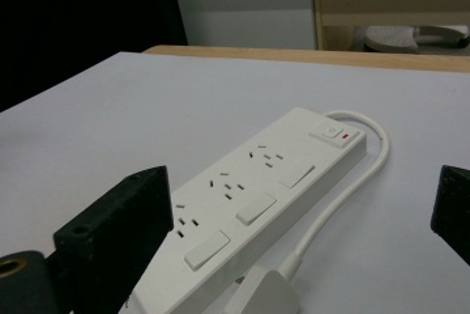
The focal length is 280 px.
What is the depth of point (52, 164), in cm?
33.8
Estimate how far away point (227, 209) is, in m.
0.21
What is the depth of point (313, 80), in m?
0.39
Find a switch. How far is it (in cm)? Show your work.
Location: (263, 202)
Opposite edges: (241, 220), (269, 195)
Size in the image = sqrt((269 - 241)^2 + (220 - 195)^2) = 38 px
Physical size: about 2.8 cm
Distance = focal length * physical size / size in the image = 280 * 2.8 / 38 = 20.6 cm
